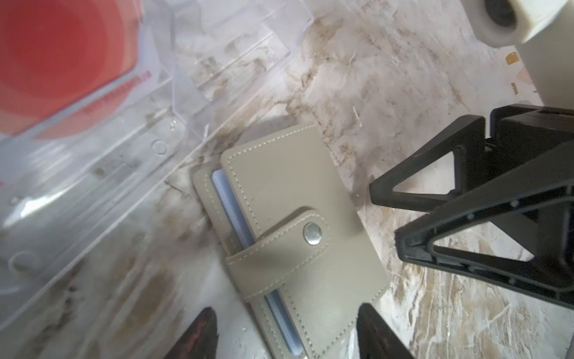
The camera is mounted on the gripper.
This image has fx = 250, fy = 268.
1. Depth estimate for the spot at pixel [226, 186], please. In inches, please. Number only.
5.0
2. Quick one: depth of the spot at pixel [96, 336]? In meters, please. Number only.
0.093
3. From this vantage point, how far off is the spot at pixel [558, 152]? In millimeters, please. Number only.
100
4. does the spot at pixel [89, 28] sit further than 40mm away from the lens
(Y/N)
Y.
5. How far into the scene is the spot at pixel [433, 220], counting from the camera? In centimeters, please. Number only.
11.3
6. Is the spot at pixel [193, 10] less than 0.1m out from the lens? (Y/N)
N.
